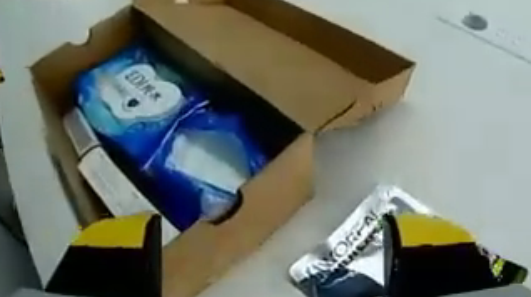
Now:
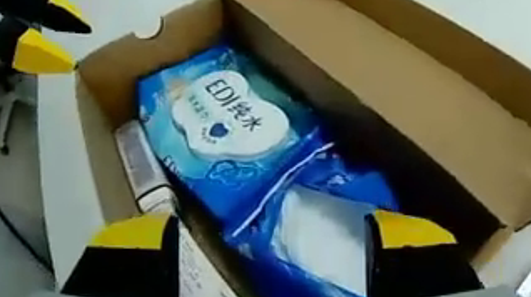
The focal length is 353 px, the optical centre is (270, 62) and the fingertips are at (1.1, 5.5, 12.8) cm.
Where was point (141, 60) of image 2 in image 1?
[77, 62]
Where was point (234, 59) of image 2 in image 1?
[145, 55]
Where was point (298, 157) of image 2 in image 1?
[183, 111]
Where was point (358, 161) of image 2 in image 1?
[224, 110]
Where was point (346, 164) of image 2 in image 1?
[216, 112]
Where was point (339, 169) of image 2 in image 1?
[212, 116]
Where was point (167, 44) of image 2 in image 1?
[96, 48]
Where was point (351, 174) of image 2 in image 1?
[219, 118]
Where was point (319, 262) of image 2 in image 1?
[195, 171]
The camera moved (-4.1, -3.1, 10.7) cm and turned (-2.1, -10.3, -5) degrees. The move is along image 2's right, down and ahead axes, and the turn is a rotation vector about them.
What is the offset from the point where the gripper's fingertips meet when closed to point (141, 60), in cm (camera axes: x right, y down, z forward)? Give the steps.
Match in image 1: (77, 62)
Lens distortion: too large to triangulate
Estimated depth ~ 30.3 cm
Right of the camera ~ -11.7 cm
Down from the camera ~ -0.1 cm
Offset = (right, down, depth) - fingertips = (-11.7, -0.1, 30.3) - (1.1, 5.5, 12.8) = (-12.8, -5.6, 17.5) cm
Between the fingers? no
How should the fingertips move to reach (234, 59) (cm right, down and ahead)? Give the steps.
Match in image 1: (145, 55)
Lens distortion: small
With the camera's turn undone = (145, 55) rotated by (2.1, 10.3, 5) degrees = (214, 35)
Disparity in y = 35 - 59 = -24 px
Pixels from centre = 35 - 62 = -27 px
Depth = (focal length * move down - pixels from centre * move ahead) / disparity = (353 * (-3.1) - (-27) * 10.7) / (-24) = (-1094.3 - (-288.9)) / (-24) = -805.4 / (-24) = 33.6 cm
Right of the camera = (x - centre x) * depth / focal length = (234 - 270) * 33.6 / 353 = -3.4 cm
Down from the camera = (y - centre y) * depth / focal length = (59 - 62) * 33.6 / 353 = -0.3 cm
Offset = (right, down, depth) - fingertips = (-3.4, -0.3, 33.6) - (1.1, 5.5, 12.8) = (-4.5, -5.8, 20.8) cm
Between the fingers? no
